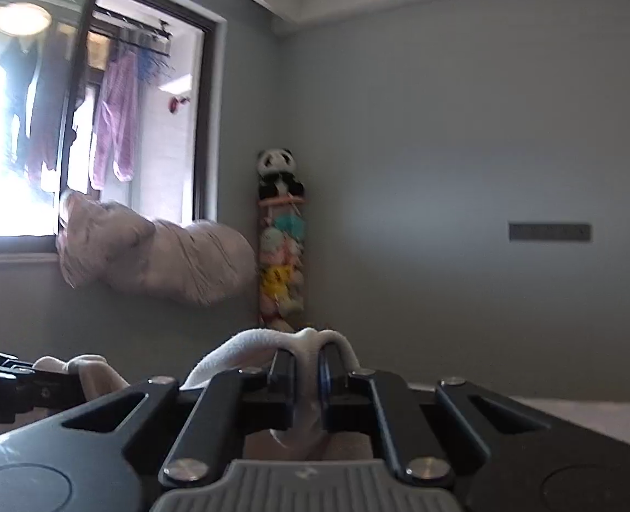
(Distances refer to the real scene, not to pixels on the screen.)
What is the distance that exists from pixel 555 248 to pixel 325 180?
1.389 m

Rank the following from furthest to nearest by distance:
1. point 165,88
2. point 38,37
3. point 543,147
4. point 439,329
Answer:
point 165,88 > point 439,329 > point 543,147 > point 38,37

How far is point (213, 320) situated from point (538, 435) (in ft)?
7.256

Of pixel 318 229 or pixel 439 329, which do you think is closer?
pixel 439 329

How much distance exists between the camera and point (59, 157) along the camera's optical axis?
154.1cm

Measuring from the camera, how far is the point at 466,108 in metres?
2.018

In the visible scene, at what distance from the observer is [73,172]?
1.607 metres

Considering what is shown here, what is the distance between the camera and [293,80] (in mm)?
2589

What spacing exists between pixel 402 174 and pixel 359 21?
42.73 inches

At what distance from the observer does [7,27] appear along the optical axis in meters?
1.273

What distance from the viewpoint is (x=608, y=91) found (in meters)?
1.589

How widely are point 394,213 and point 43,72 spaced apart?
1990 millimetres

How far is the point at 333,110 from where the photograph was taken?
2.437 m

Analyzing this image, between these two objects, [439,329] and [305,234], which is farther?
[305,234]

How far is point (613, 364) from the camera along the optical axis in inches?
62.30

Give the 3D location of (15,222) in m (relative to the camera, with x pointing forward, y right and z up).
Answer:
(1.411, -1.292, 0.144)

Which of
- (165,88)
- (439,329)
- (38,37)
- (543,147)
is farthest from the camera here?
(165,88)

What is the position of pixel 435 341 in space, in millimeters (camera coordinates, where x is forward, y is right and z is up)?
(2100, 651, -459)

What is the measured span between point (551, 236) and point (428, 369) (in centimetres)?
95.8

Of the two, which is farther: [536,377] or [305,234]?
[305,234]

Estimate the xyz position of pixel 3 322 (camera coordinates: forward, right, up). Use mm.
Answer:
(1224, -1203, -262)

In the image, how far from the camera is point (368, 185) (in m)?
2.325

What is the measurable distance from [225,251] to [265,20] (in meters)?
1.696
